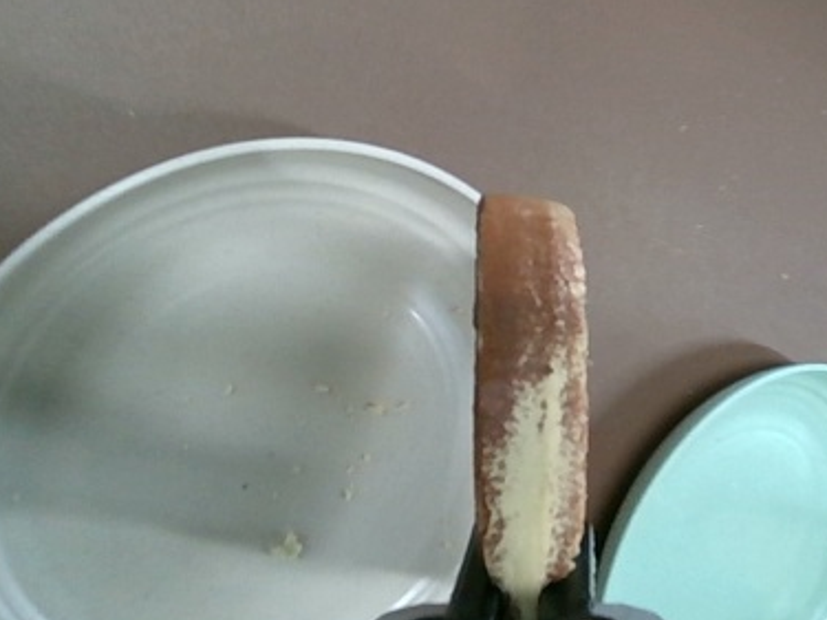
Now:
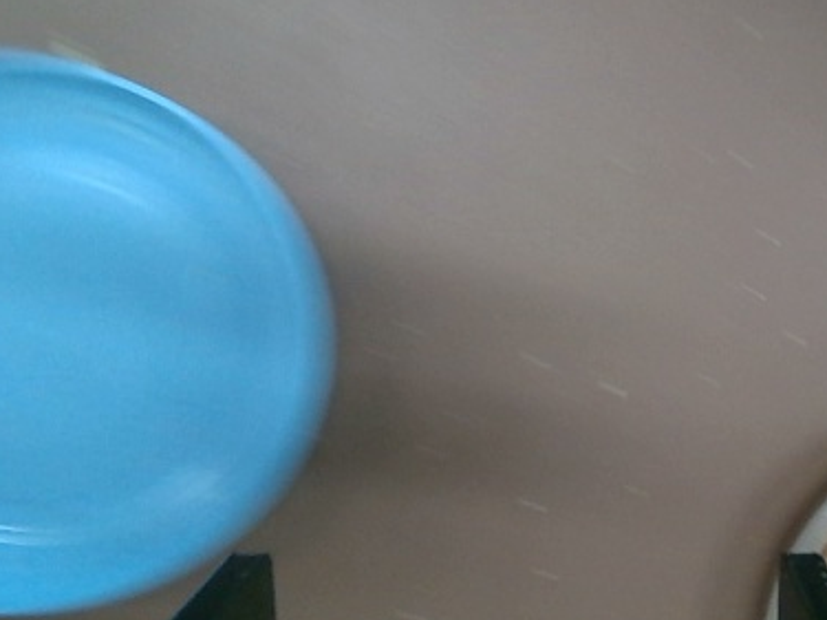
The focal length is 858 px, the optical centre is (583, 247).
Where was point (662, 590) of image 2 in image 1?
out of view
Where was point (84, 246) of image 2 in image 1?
out of view
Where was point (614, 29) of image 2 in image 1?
out of view
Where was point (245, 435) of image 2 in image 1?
out of view
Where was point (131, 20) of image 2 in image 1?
out of view
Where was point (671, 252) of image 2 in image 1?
out of view
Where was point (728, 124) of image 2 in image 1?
out of view
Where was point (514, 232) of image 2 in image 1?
out of view
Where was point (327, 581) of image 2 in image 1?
out of view
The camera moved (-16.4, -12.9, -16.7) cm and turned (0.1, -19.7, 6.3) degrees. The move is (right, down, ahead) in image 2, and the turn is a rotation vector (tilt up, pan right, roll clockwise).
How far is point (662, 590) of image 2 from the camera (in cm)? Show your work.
Match in image 1: out of view, so can't triangulate
Depth ≈ 41.5 cm
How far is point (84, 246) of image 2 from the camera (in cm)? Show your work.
Match in image 1: out of view, so can't triangulate
Depth ≈ 31.7 cm
